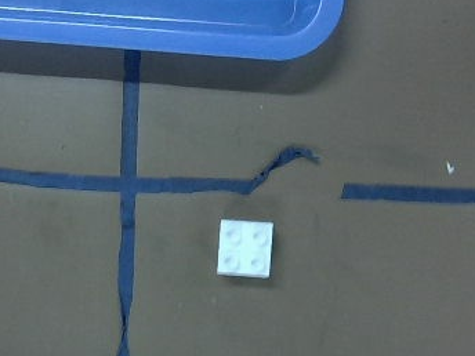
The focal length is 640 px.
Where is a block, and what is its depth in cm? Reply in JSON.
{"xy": [246, 239], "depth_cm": 38.4}
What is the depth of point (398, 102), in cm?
39.7
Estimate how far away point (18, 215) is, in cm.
41.2
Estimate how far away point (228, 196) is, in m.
0.405
